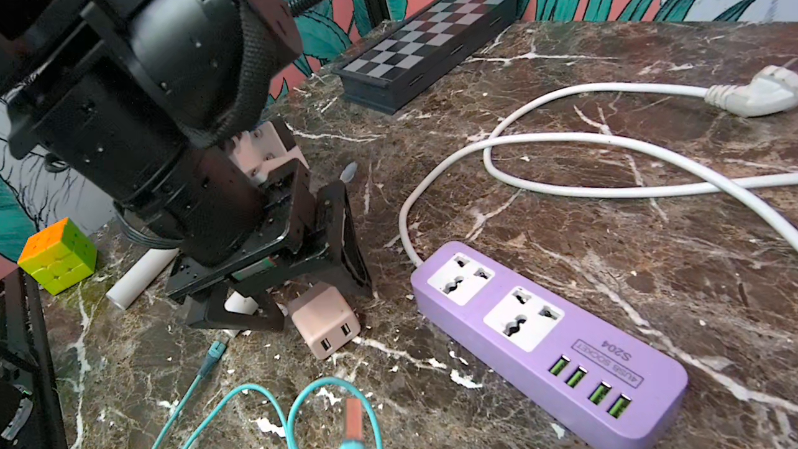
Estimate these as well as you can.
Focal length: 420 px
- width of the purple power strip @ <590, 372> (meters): 0.06
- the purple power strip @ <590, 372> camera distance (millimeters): 216
